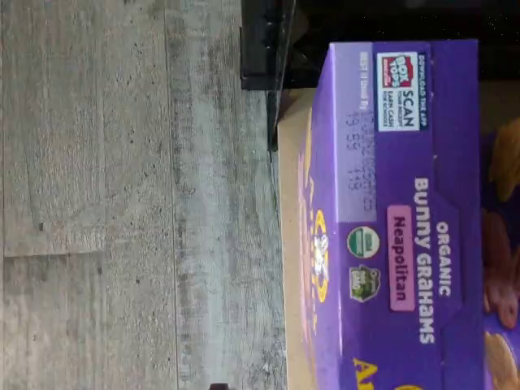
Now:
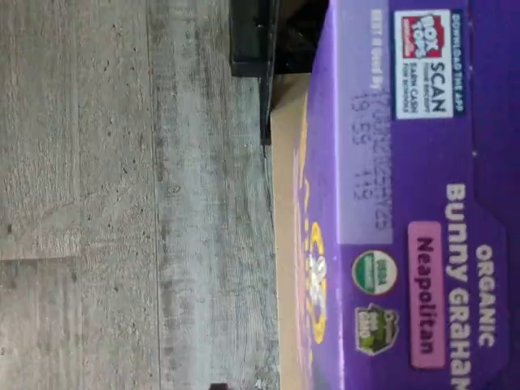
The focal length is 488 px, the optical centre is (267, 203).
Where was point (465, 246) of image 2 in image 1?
[428, 223]
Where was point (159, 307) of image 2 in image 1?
[176, 298]
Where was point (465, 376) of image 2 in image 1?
[430, 317]
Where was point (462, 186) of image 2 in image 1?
[426, 180]
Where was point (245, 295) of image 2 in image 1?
[254, 287]
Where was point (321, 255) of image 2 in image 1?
[324, 233]
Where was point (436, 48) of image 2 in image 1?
[407, 80]
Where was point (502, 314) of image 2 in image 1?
[456, 271]
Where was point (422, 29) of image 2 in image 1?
[397, 66]
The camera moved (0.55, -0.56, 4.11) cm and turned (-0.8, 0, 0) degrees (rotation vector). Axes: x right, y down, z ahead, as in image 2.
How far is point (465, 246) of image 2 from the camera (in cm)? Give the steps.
In image 1: (428, 223)
Lens distortion: small
With the camera's turn undone = (428, 223) rotated by (0.8, 0, 0) degrees = (428, 216)
Shift in x = 428 - 465 = -37 px
Pixels from centre = 428 - 267 = 161 px
Depth = (focal length * move right - pixels from centre * move ahead) / shift = (488 * 0.55 - 161 * 4.11) / (-37) = (268.4 - 661.71) / (-37) = -393.31 / (-37) = 10.6 cm
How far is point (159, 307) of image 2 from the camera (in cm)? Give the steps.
In image 1: (176, 298)
Lens distortion: small
With the camera's turn undone = (176, 298) rotated by (0.8, 0, 0) degrees = (176, 291)
Shift in x = 176 - 159 = 17 px
Pixels from centre = 176 - 267 = -91 px
Depth = (focal length * move right - pixels from centre * move ahead) / shift = (488 * 0.55 - (-91) * 4.11) / 17 = (268.4 - (-374.01)) / 17 = 642.41 / 17 = 37.8 cm
